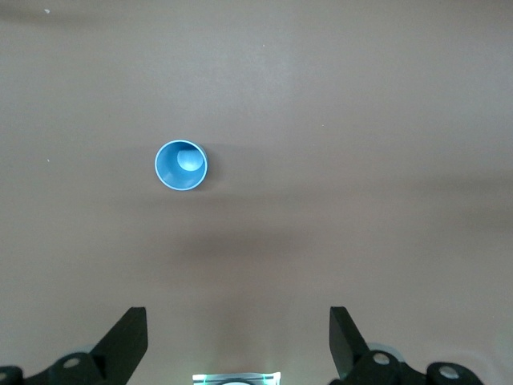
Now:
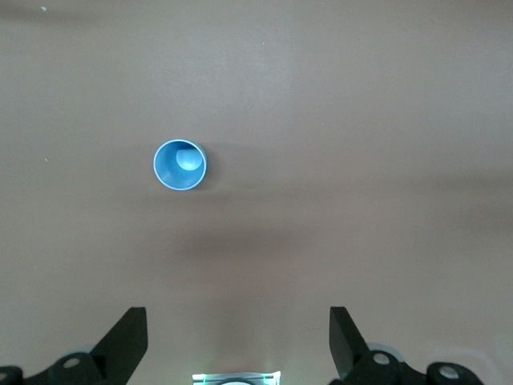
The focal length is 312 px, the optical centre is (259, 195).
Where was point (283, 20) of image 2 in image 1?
[283, 22]
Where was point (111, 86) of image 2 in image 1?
[113, 87]
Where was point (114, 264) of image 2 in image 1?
[114, 264]
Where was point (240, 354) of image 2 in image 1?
[240, 355]
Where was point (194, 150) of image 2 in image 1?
[195, 151]
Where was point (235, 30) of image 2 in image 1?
[236, 32]
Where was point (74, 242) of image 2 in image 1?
[75, 242]
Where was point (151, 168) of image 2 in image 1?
[153, 169]
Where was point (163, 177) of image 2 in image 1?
[165, 177]
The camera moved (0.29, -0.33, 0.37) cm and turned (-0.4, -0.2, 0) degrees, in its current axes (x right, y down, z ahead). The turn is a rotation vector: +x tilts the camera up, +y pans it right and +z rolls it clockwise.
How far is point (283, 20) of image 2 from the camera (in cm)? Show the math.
Same point in image 1: (283, 22)
Lens distortion: small
Without the rotation = (283, 22) rotated by (0.4, 0.2, 0) degrees = (284, 19)
Shift in x = 284 − 283 = 1 px, too small to triangulate
Estimated depth ≈ 52.5 cm
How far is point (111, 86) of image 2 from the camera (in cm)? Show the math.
Same point in image 1: (113, 87)
Lens distortion: small
Without the rotation = (113, 87) rotated by (0.4, 0.2, 0) degrees = (114, 85)
Shift in x = 114 − 111 = 3 px, too small to triangulate
Estimated depth ≈ 53.3 cm
